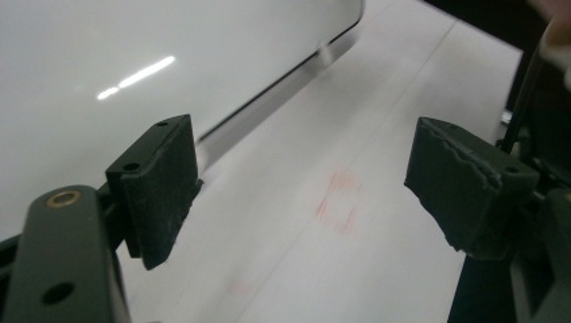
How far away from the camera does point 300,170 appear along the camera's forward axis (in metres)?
0.230

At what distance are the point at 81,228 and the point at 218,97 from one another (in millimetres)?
150

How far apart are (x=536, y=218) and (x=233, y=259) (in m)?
0.152

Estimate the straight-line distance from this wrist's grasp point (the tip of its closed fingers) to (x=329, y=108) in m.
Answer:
0.181

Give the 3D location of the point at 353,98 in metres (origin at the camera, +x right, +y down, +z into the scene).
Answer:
(0.068, -0.064, 0.295)

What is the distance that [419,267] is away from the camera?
0.673 ft

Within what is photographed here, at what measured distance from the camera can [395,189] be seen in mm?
242

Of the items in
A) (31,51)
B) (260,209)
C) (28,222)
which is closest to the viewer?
(28,222)

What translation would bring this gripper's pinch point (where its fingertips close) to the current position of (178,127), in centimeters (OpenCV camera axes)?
(-4.0, -0.7, -1.2)

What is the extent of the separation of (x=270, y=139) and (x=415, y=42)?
0.283 m

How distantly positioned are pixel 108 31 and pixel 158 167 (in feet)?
0.368

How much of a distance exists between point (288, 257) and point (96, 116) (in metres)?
0.136

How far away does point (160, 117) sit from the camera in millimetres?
170

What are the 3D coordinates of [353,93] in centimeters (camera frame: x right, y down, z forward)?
(7.0, -7.0, 30.0)

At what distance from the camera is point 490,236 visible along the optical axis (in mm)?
77

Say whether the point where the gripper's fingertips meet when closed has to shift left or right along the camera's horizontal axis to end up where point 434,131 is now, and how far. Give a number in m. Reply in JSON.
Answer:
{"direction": "right", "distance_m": 0.044}

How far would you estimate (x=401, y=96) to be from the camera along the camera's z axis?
0.317 m

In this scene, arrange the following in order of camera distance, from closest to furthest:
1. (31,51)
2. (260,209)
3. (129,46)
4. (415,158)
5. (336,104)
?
(415,158)
(31,51)
(129,46)
(260,209)
(336,104)

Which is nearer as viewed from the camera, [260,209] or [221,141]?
[260,209]

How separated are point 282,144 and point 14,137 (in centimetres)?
16.2

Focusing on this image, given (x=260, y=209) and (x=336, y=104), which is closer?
(x=260, y=209)

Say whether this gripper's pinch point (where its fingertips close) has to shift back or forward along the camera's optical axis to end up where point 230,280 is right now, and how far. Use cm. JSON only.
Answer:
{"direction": "forward", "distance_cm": 6.5}

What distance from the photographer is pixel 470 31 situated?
461 mm

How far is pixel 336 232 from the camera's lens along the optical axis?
0.207m

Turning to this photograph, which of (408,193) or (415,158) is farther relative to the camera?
(408,193)

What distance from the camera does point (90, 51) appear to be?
0.469 ft

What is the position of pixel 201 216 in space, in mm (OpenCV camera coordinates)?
(-55, 36, 191)
